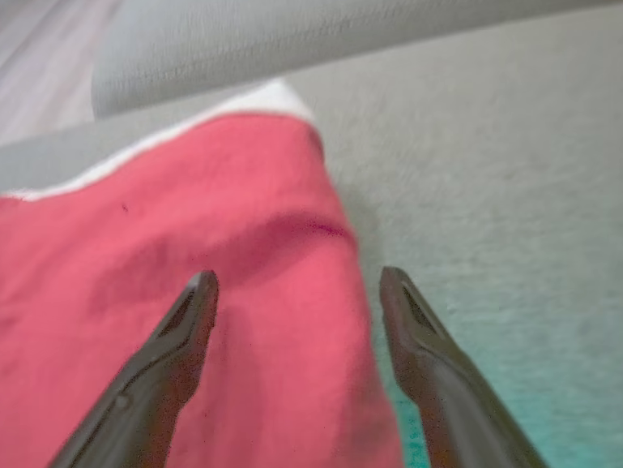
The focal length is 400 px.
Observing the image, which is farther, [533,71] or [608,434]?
[533,71]

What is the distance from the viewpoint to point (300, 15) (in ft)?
1.245

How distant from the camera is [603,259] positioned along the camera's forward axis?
0.122 m

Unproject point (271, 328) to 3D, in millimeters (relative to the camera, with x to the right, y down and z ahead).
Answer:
(-10, 25, 103)

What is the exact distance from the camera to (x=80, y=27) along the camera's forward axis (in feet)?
5.213

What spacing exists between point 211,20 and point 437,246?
36.8cm

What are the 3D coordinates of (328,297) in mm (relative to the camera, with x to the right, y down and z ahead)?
(4, 16, 103)

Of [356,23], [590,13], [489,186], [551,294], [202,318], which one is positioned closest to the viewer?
[202,318]

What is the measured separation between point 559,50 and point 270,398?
21.6 cm

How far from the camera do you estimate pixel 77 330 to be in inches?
4.19

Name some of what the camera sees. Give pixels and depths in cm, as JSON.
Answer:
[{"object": "folded red garment", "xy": [97, 306], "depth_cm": 10.8}]

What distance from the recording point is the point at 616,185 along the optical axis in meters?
0.138

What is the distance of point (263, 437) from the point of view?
89 mm

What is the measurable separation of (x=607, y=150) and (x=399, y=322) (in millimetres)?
118

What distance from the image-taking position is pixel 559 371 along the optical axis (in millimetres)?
104

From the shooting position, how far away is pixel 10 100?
1305 mm

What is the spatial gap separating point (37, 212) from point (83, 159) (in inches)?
4.29

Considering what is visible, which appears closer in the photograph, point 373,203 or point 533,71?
point 373,203
